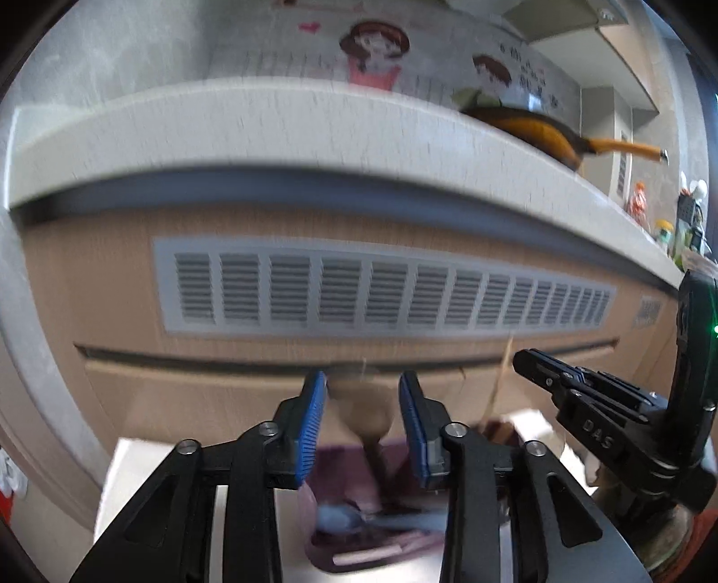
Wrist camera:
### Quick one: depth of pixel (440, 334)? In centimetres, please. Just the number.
24.4

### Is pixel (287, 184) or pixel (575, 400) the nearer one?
pixel (575, 400)

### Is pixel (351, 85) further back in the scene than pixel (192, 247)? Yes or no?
yes

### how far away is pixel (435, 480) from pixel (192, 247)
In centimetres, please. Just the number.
19.4

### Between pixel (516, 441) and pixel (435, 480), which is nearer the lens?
pixel (435, 480)

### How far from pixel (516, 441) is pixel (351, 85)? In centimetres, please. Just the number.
80.5

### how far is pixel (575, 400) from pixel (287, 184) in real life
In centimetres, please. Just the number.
21.5

